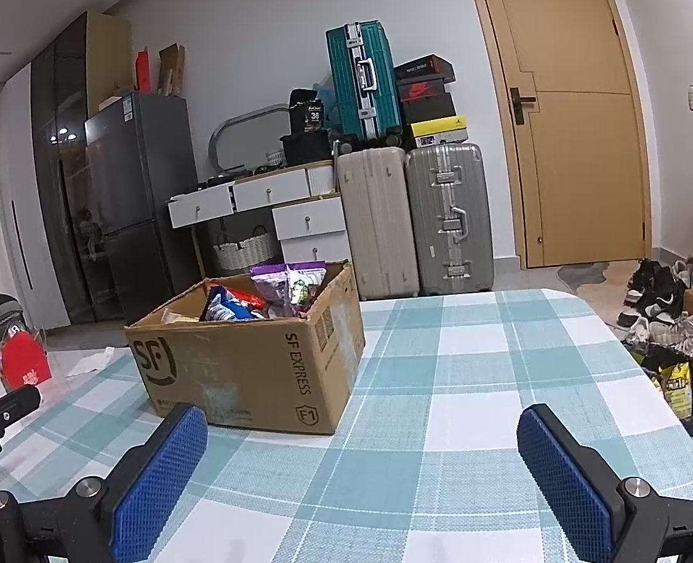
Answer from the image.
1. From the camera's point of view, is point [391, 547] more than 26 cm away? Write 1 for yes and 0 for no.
0
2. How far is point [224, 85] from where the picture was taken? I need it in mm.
Looks like 2207 mm.
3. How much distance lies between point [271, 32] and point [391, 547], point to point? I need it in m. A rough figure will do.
It comes to 2.64 m.
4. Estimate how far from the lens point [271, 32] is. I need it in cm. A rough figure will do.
The camera is 205 cm from point [271, 32].
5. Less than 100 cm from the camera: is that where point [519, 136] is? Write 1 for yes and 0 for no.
0
